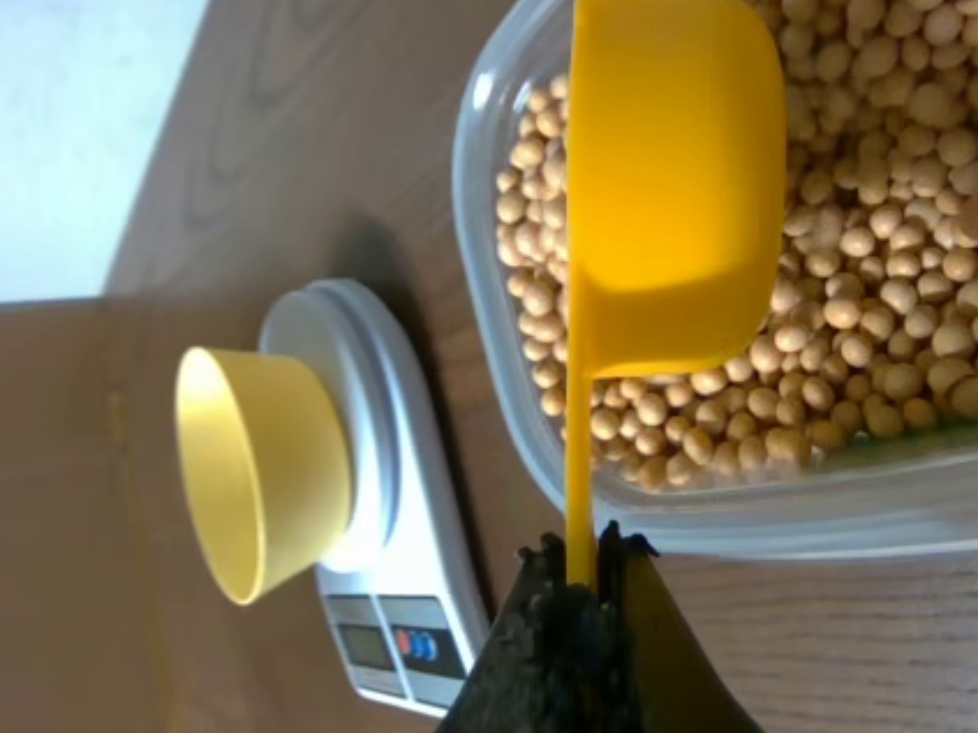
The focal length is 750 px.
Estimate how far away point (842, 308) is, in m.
0.137
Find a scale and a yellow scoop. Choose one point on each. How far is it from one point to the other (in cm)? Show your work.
Scale: at (394, 576), depth ≈ 35.3 cm
Yellow scoop: at (676, 137), depth ≈ 10.2 cm
Offset across the image ≈ 16.9 cm
Depth offset = 35.3 - 10.2 = 25.1 cm
Distance = √(offset across the image² + depth offset²) = √(16.9² + 25.1²) = 30.3 cm
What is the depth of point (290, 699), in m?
0.575
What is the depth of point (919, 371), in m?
0.128
